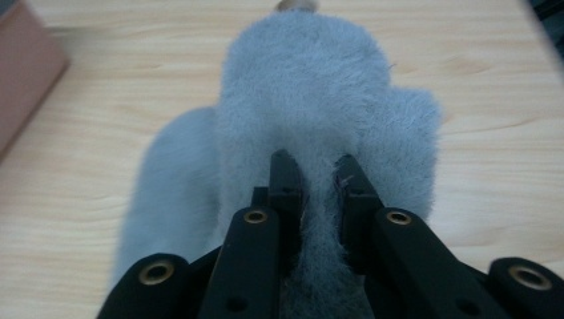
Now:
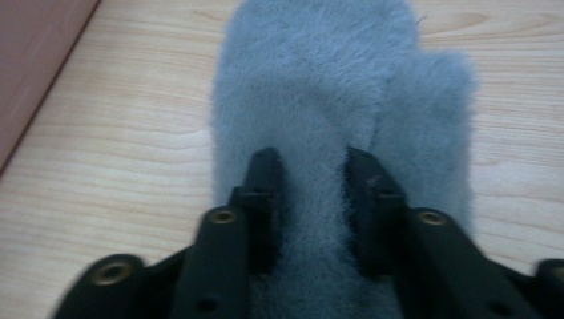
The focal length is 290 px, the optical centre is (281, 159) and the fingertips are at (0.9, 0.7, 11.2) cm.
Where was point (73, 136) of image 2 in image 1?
[10, 203]
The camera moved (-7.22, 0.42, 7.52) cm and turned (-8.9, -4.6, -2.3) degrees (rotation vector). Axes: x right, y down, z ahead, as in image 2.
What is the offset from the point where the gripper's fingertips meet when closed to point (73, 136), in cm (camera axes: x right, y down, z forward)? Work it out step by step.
Same point in image 1: (10, 203)
Lens distortion: small
With the camera's turn undone = (10, 203) rotated by (8.9, 4.6, 2.3) degrees = (52, 147)
Parallax in x = 52 - 73 = -21 px
Pixels from centre = 52 - 281 = -229 px
Depth = (focal length * move right - pixels from centre * move ahead) / parallax = (290 * (-7.22) - (-229) * 7.52) / (-21) = (-2093.8 - (-1722.08)) / (-21) = -371.72 / (-21) = 17.7 cm
Right of the camera = (x - centre x) * depth / focal length = (73 - 281) * 17.7 / 290 = -12.7 cm
Down from the camera = (y - centre y) * depth / focal length = (136 - 159) * 17.7 / 290 = -1.4 cm
Offset = (right, down, depth) - fingertips = (-12.7, -1.4, 17.7) - (0.9, 0.7, 11.2) = (-13.6, -2.1, 6.5) cm
Would the fingertips close on that exact spot? no
